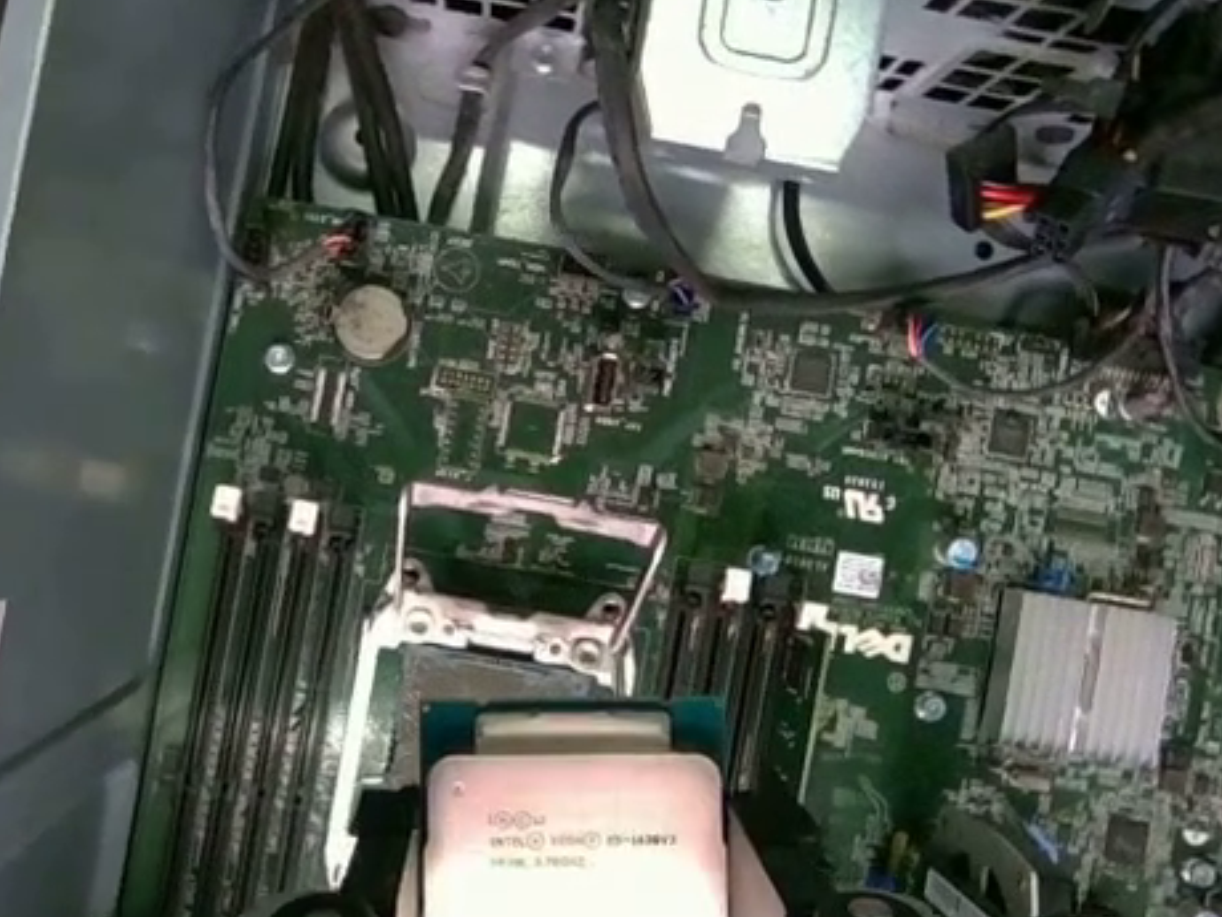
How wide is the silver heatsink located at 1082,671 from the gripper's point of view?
4.6 centimeters.
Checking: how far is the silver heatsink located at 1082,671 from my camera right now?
28.2 centimeters.
